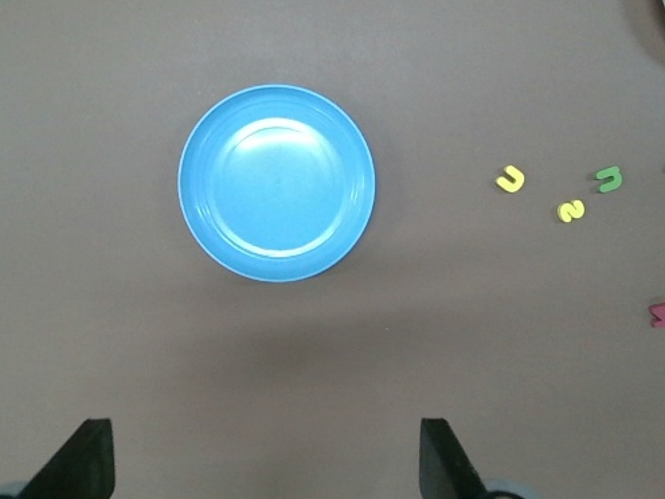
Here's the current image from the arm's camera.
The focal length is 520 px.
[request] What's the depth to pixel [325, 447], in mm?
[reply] It's about 595 mm away.
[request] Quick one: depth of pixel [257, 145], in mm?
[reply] Around 525 mm.
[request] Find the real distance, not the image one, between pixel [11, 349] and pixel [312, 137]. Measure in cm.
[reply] Looks like 40.6 cm.
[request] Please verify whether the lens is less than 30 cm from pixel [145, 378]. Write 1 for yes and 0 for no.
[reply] 0
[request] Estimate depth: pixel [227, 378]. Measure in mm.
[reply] I'd estimate 575 mm.
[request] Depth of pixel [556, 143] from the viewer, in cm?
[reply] Roughly 54.5 cm from the viewpoint.
